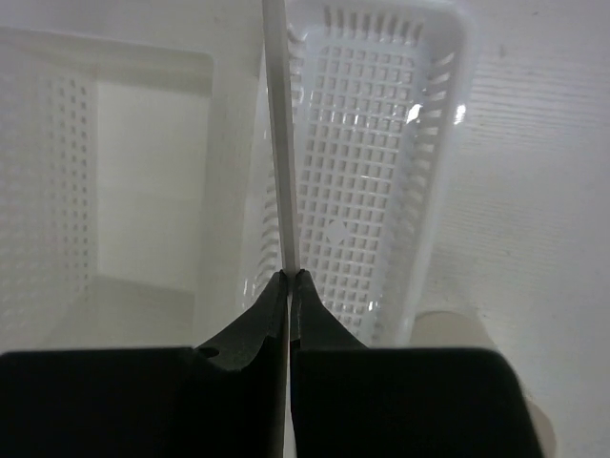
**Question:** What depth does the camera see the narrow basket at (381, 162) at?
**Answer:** Approximately 235 millimetres.

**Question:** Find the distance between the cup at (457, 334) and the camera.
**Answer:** Approximately 242 millimetres.

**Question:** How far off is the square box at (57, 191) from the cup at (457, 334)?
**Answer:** Approximately 265 millimetres.

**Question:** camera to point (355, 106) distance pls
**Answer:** Approximately 230 millimetres.

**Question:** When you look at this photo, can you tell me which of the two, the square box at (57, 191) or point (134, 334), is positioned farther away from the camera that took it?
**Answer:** Point (134, 334).

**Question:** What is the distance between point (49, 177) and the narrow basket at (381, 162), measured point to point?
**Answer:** Approximately 198 millimetres.

